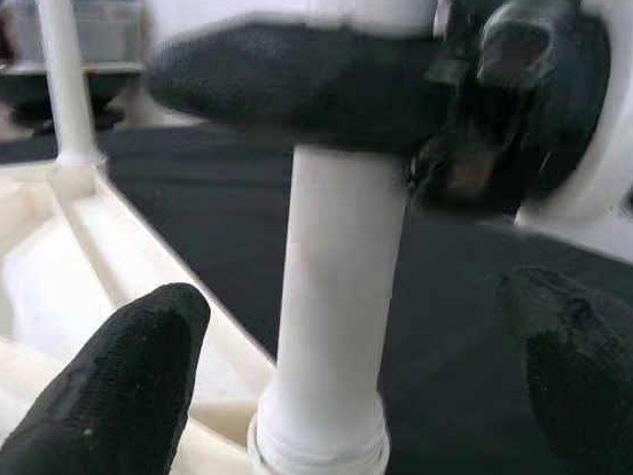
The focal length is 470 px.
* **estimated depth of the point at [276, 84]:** 4 in
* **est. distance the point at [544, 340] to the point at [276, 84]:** 3 in
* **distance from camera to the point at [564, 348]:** 3 in
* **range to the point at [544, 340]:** 3 in
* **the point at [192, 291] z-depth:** 4 in
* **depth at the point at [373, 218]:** 5 in
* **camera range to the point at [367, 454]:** 6 in
